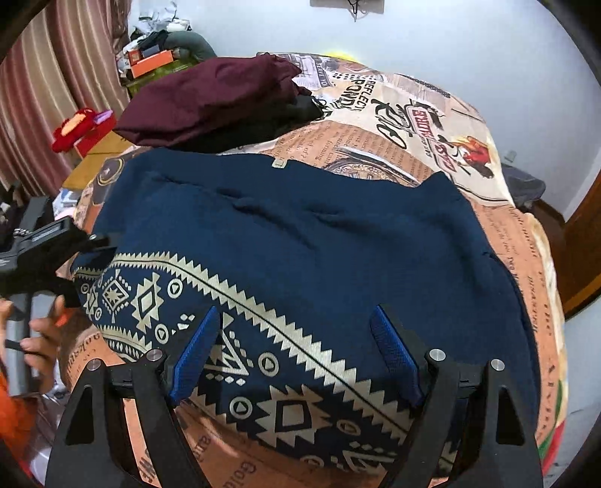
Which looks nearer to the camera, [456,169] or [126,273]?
[126,273]

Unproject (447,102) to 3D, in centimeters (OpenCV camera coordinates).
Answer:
(43.7, -41.4, 45.1)

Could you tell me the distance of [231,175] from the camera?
22.1 centimetres

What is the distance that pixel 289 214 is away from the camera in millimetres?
171

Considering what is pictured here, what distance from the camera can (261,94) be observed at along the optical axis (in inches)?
10.25

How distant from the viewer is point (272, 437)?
8.3 cm

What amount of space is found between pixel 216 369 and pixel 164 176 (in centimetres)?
21.4

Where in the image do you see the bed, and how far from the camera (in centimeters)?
(432, 124), 42.4 centimeters

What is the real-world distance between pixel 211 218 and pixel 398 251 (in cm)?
13.9

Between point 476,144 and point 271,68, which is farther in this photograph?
point 476,144

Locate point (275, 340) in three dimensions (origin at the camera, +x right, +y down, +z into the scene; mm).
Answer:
(-9, 45, 107)

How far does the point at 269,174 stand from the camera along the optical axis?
0.22 metres

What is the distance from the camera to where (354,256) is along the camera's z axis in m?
0.15

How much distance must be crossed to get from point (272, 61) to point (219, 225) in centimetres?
24.4

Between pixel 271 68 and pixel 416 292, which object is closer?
pixel 416 292

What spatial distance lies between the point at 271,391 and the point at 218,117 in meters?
0.33

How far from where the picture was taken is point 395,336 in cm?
8.2

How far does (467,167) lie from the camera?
1.148ft
